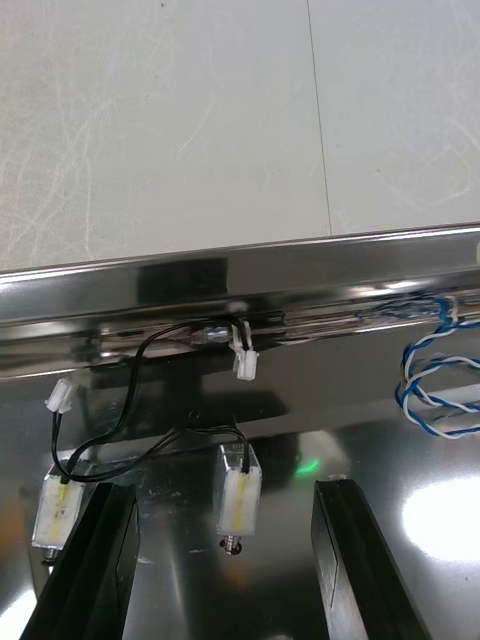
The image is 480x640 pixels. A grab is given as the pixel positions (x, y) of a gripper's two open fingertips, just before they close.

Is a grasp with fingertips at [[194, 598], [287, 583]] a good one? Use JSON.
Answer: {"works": false, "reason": "misses"}

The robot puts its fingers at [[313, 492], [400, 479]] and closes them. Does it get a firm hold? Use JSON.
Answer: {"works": false, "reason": "misses"}

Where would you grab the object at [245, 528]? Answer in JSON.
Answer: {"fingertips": [[182, 498], [289, 500]]}

